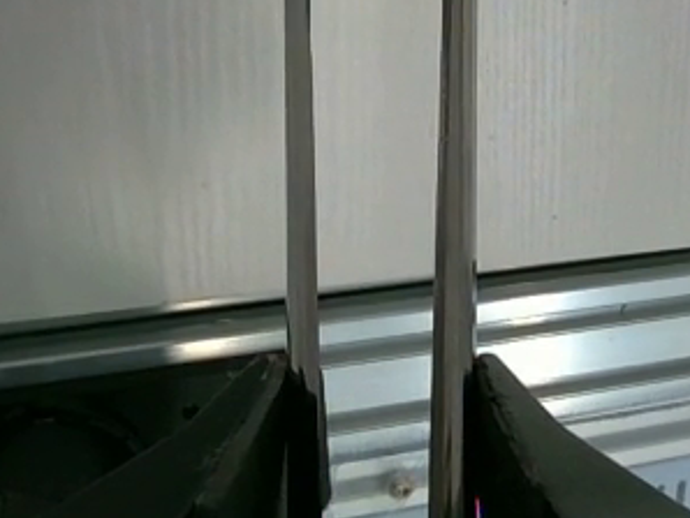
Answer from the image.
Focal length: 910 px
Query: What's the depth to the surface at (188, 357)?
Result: roughly 338 mm
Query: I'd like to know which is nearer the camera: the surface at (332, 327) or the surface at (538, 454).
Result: the surface at (538, 454)
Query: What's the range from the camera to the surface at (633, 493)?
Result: roughly 89 mm
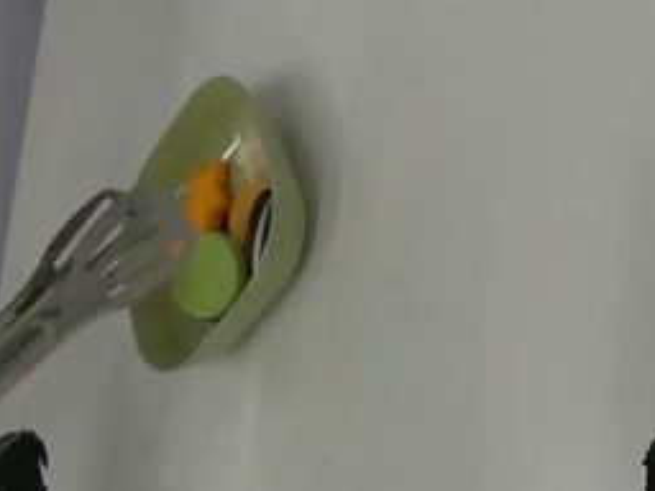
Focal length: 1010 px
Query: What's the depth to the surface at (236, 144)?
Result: roughly 567 mm
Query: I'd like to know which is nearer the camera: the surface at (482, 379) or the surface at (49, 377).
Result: the surface at (482, 379)
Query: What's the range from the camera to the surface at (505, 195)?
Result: roughly 409 mm
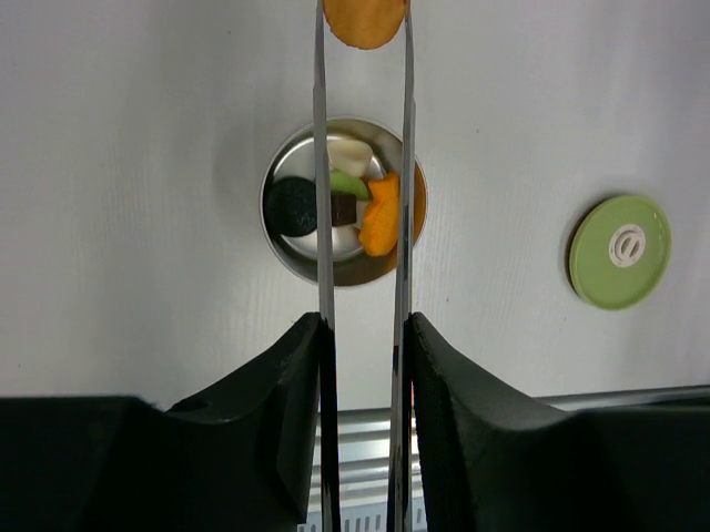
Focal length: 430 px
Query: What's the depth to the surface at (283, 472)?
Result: roughly 85 mm
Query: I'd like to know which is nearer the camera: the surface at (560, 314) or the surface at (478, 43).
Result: the surface at (478, 43)
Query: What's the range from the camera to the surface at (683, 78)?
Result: roughly 410 mm
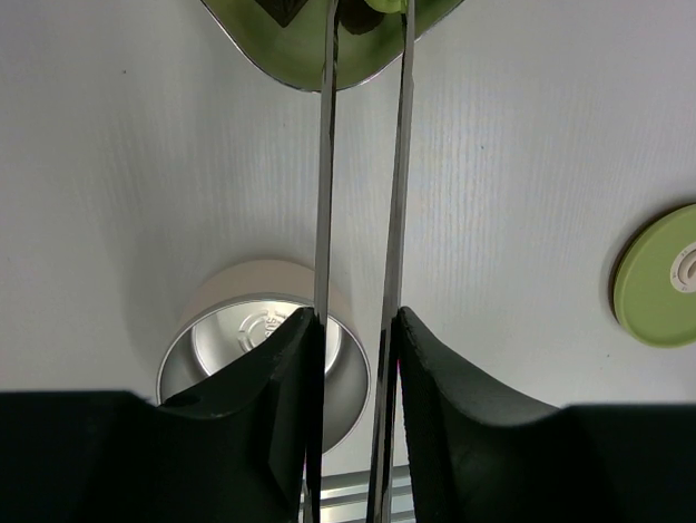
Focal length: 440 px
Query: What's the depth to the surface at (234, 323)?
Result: roughly 289 mm
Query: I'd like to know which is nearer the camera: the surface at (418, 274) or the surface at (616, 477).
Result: the surface at (616, 477)
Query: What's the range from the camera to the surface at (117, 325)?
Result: roughly 279 mm
